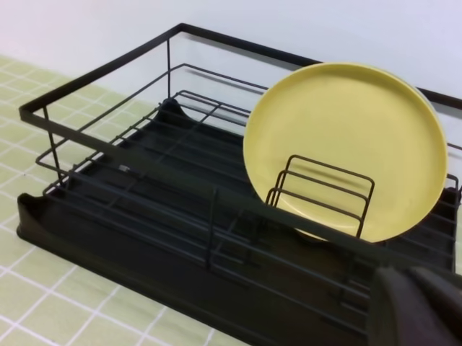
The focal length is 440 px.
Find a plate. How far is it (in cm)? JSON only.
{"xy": [346, 150], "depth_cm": 43.3}
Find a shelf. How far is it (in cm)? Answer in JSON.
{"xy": [138, 209], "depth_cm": 47.3}
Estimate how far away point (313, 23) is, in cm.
54.3
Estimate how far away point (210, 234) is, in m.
0.356
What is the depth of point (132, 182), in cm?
51.1
